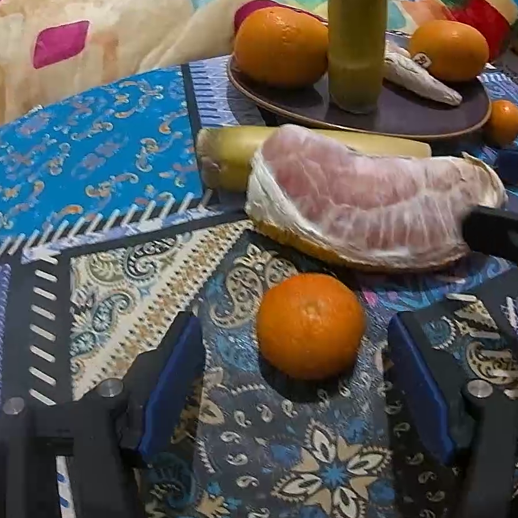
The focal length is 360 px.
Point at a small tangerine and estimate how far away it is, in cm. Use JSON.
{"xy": [310, 325], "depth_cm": 10.5}
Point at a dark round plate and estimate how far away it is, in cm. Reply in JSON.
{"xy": [410, 117], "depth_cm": 21.9}
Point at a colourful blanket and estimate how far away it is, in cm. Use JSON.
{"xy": [111, 11], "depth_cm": 41.7}
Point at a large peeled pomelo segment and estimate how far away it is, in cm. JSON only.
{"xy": [370, 207], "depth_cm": 13.7}
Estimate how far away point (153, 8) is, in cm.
42.4
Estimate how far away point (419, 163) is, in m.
0.14
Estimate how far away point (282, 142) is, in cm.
14.5
